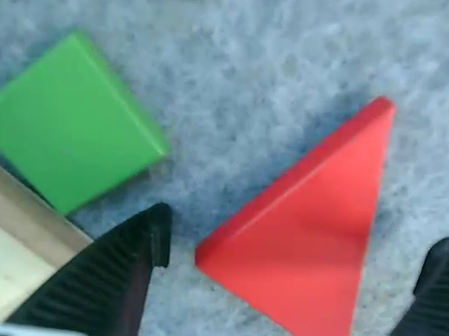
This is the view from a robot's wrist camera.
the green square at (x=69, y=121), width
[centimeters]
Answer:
Maybe 3.5 centimeters.
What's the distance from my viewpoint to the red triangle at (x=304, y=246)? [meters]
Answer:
I'd estimate 0.107 meters.
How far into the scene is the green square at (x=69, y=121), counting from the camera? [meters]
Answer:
Its depth is about 0.092 meters.
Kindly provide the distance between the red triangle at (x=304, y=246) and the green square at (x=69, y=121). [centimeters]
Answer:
approx 7.0 centimeters
